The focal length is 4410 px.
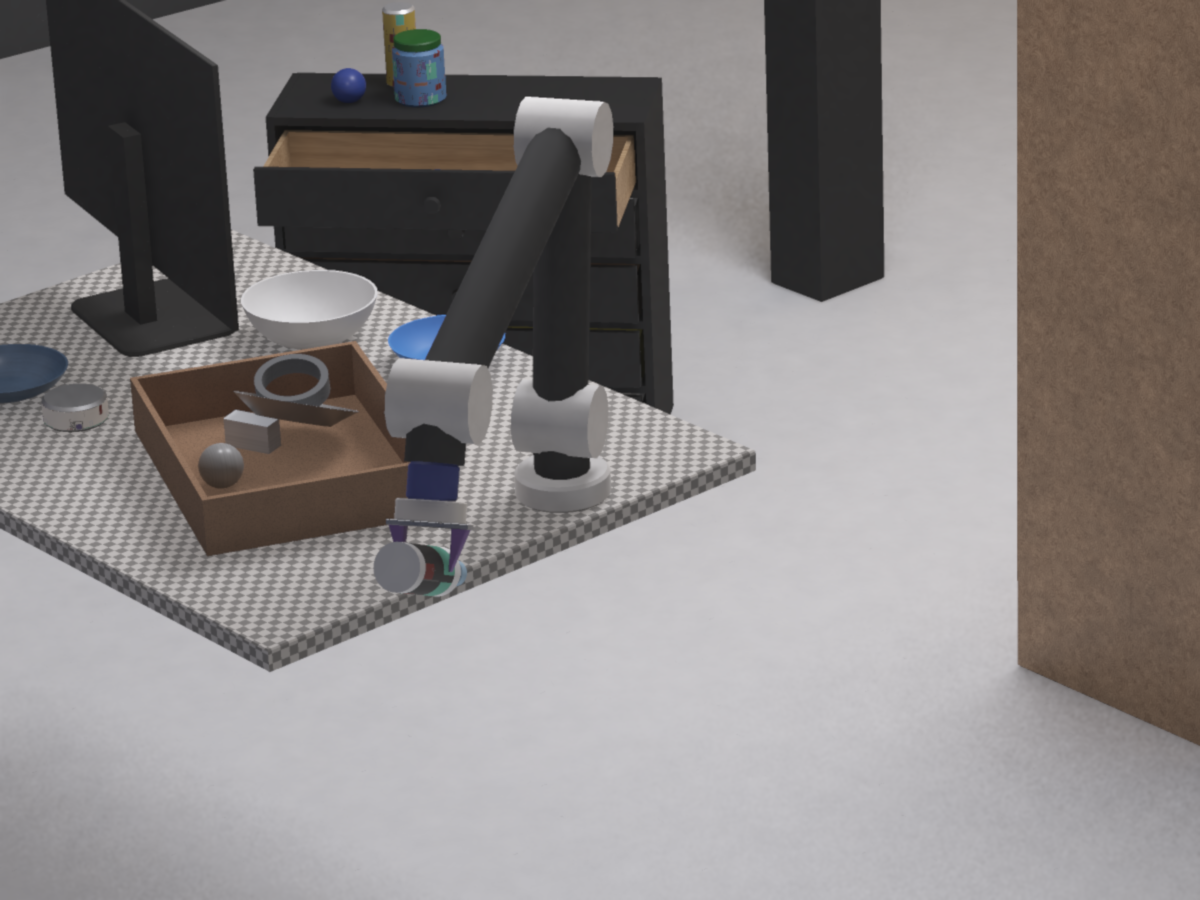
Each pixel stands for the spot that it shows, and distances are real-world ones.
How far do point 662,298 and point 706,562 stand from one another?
1.891 ft

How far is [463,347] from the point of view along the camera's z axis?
4983mm

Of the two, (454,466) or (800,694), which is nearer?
(454,466)

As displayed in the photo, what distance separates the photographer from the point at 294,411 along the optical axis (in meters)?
5.52

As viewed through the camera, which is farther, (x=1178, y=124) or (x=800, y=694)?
(x=800, y=694)

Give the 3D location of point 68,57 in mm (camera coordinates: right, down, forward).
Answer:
(-731, -540, 6065)

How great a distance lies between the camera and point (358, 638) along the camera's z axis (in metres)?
6.70

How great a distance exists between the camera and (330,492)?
17.545ft

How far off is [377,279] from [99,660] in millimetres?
882

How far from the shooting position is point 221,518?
17.438ft

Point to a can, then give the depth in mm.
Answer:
[75,407], 5667 mm

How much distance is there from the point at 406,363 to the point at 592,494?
20.34 inches

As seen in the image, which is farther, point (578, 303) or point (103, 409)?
point (103, 409)

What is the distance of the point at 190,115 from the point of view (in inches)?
224.13

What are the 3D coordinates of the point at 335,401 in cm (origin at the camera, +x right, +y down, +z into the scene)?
(-34.4, -6.3, 573.0)

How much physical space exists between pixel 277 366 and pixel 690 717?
1070 millimetres

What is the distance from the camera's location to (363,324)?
19.344 ft

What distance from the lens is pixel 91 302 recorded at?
605.3 cm
